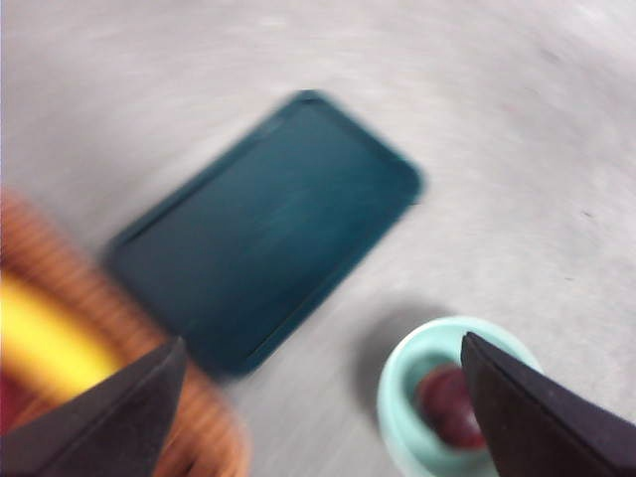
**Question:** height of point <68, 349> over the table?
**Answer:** 48 mm

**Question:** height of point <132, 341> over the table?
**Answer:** 62 mm

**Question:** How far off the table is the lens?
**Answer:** 376 mm

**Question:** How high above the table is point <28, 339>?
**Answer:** 49 mm

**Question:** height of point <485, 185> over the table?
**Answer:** 0 mm

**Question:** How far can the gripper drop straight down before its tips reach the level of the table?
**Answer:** 251 mm

